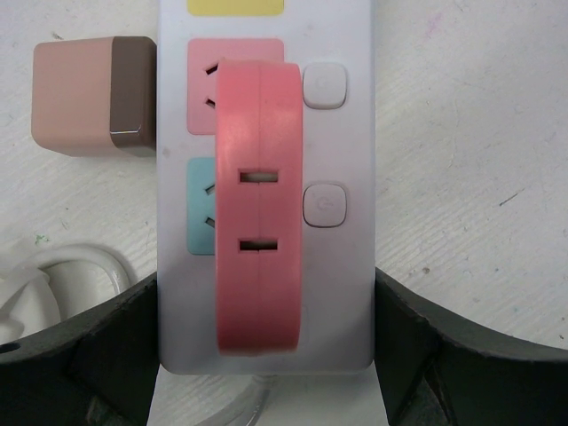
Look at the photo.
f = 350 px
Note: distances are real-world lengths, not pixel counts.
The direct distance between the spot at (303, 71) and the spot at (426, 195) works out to seven centimetres.
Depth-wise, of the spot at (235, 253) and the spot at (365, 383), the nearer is the spot at (235, 253).
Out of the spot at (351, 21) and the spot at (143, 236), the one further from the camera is the spot at (143, 236).
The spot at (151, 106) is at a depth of twelve centimetres.
